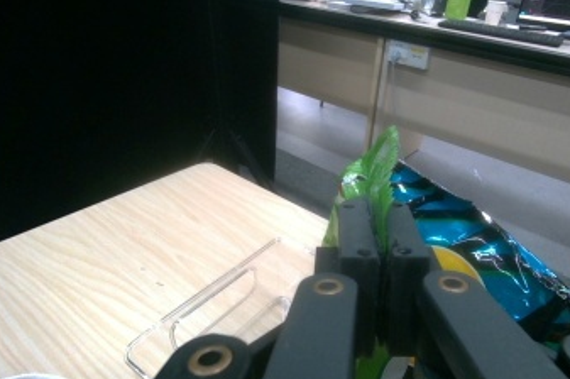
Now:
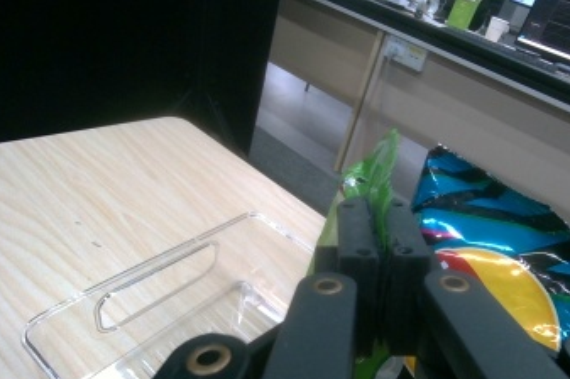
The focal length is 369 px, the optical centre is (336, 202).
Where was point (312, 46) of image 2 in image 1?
[318, 65]
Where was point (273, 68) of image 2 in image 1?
[285, 92]
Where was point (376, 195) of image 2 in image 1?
on the gripper
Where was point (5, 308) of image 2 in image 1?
[103, 344]
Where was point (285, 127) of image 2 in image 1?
[306, 146]
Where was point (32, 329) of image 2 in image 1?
[130, 353]
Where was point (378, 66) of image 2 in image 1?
[384, 72]
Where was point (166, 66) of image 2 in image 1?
[189, 112]
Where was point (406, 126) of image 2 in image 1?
[422, 123]
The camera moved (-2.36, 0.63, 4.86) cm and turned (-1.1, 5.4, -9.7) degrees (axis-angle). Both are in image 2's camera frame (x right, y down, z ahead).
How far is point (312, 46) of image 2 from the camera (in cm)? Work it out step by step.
Match in image 1: (318, 65)
Lens distortion: small
Corrected for the turn = (318, 65) rotated by (1.1, -5.4, 9.7) degrees = (307, 52)
Disparity in y = 52 - 46 = 6 px, too small to triangulate
Estimated depth ~ 165.9 cm
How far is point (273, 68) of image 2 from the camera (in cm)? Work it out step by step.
Match in image 1: (285, 92)
Lens distortion: small
Corrected for the turn = (285, 92) rotated by (1.1, -5.4, 9.7) degrees = (269, 72)
Disparity in x = 269 - 273 = -4 px, too small to triangulate
Estimated depth ~ 273.5 cm
